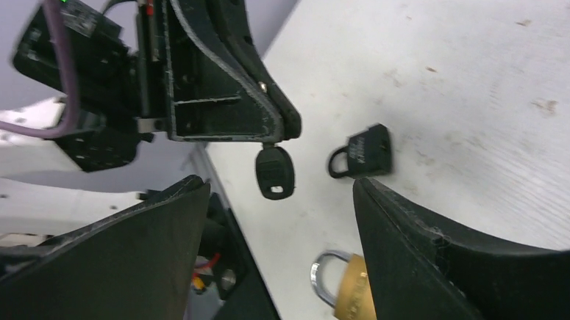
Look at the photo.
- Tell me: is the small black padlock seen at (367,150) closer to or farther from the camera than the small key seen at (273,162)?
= farther
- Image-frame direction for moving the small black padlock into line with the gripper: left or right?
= left
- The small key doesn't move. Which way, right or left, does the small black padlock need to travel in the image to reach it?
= left
